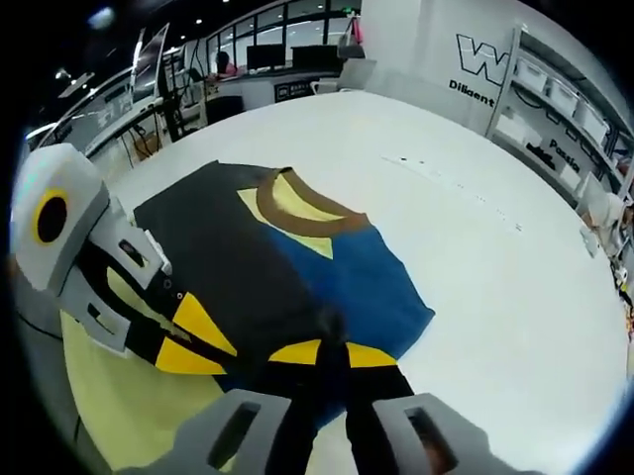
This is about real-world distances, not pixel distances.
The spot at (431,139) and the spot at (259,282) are 19.1 inches apart.
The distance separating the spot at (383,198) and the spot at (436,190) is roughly 3.7 inches.
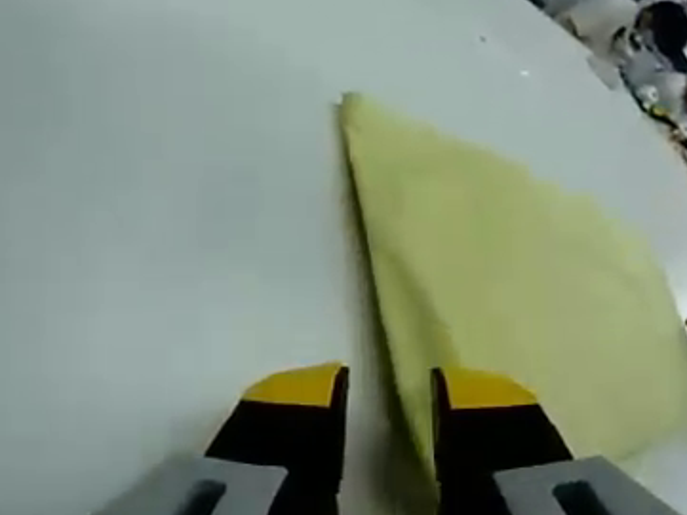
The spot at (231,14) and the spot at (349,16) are 4.4 inches apart.
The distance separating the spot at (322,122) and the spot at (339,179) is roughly 1.5 inches.
